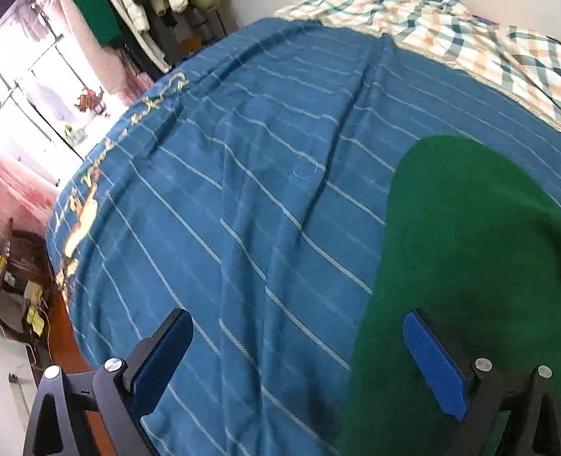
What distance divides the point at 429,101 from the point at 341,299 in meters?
0.32

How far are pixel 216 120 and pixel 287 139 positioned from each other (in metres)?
0.15

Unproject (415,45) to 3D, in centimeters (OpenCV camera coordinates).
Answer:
(28.0, -39.8, 38.9)

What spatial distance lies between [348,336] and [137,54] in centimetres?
154.1

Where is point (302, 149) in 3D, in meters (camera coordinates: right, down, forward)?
(0.026, -0.097, 0.305)

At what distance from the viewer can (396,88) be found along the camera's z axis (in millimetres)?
328

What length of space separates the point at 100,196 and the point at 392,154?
0.48 meters

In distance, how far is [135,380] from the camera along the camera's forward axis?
5.9cm

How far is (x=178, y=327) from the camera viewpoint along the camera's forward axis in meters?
0.09

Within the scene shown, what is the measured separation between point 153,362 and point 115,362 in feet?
0.05

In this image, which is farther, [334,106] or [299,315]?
[334,106]

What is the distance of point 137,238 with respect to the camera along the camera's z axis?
0.31 metres

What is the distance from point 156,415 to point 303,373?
170 mm

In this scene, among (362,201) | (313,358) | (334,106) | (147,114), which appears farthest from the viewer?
(147,114)

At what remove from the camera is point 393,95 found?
0.32 metres

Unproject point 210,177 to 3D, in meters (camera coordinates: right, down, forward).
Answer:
(-0.093, -0.067, 0.325)

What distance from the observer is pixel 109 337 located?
0.25m

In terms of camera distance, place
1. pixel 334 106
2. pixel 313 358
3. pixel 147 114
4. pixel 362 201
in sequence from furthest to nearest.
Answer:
pixel 147 114 → pixel 334 106 → pixel 362 201 → pixel 313 358

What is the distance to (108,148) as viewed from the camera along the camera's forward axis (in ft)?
1.50

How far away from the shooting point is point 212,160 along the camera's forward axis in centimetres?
34.3

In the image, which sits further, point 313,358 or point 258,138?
point 258,138

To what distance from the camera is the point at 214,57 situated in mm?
516
